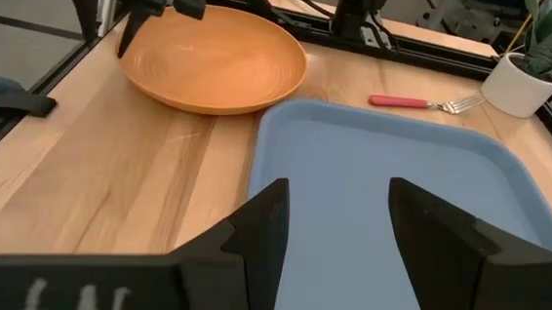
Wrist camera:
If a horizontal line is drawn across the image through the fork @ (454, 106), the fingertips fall below it.
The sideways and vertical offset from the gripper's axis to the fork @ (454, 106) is 8.6 inches to the right and 2.9 inches down.
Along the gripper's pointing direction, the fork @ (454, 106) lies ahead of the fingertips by 15.1 inches.
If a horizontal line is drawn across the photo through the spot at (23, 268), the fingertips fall above it.
